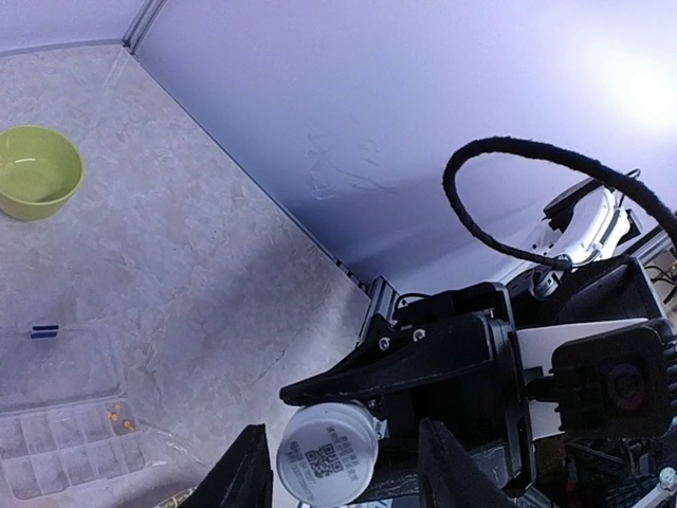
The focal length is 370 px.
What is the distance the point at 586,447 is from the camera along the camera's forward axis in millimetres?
2561

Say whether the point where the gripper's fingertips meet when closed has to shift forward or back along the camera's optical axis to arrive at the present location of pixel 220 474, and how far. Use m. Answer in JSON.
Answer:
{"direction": "back", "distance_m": 0.027}

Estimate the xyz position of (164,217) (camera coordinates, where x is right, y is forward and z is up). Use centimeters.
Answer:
(-22.2, 43.7, 4.7)

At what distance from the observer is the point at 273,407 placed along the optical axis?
1.284ft

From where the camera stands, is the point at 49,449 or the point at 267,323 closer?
the point at 49,449

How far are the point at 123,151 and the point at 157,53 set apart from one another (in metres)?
0.359

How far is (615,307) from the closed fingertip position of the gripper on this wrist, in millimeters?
164

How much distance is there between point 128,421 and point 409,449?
259 millimetres

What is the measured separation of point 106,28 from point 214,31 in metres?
0.224

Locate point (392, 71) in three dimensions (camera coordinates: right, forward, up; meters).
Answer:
(0.089, 0.572, 0.307)

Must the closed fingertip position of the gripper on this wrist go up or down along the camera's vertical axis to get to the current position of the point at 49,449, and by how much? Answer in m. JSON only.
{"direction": "down", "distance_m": 0.102}

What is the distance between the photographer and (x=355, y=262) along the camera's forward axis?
0.752 meters

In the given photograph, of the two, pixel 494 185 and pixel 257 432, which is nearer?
pixel 257 432

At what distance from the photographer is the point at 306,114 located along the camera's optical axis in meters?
0.642

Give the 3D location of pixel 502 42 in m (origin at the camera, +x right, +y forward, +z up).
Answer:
(0.267, 0.503, 0.346)

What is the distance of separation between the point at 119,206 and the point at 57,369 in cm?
21.4

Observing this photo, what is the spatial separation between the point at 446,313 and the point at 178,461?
27.5 cm

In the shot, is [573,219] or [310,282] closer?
[573,219]

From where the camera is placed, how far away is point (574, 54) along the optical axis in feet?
1.557

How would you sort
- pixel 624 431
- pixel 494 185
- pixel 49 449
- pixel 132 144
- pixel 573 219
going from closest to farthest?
1. pixel 624 431
2. pixel 49 449
3. pixel 573 219
4. pixel 132 144
5. pixel 494 185

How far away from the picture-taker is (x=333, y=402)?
0.372 ft

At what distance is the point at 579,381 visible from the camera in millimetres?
102

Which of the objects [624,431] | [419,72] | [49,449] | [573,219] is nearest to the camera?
[624,431]

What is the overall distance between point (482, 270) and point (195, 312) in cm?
53.2

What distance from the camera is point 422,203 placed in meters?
0.664

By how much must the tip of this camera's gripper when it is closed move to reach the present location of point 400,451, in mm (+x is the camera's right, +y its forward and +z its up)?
(24, 43, -30)

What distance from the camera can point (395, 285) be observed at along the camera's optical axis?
0.753 meters
